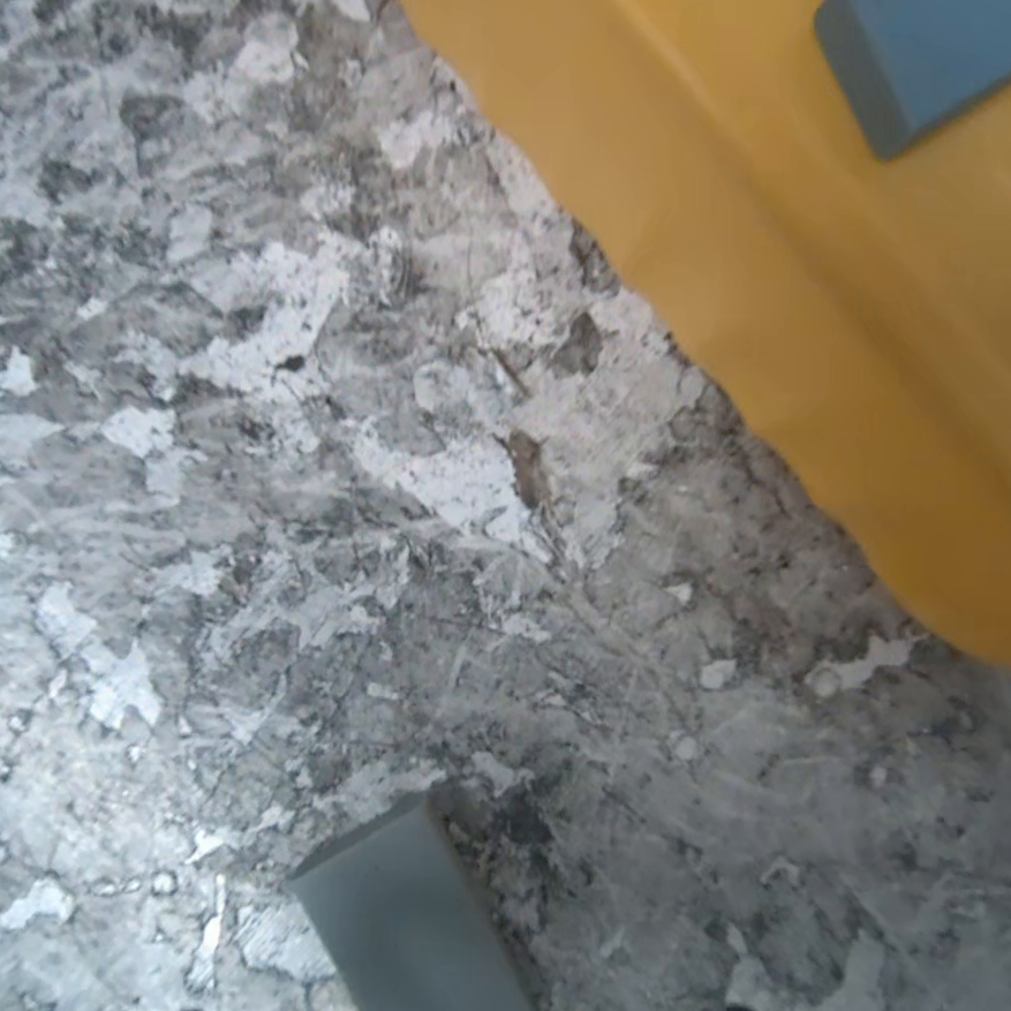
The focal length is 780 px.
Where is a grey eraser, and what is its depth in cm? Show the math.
Position in the image: (422, 958)
Opposite edges: (353, 1001), (494, 921)
Size in pixels = √((494 − 353)² + (1001 − 921)²) = 162 px
Actual size ≈ 2.6 cm
Depth = focal length × actual size ÷ size in pixels = 780 × 2.6 ÷ 162 = 12.5 cm
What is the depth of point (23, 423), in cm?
13.0
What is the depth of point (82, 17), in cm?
12.9
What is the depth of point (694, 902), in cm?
13.7
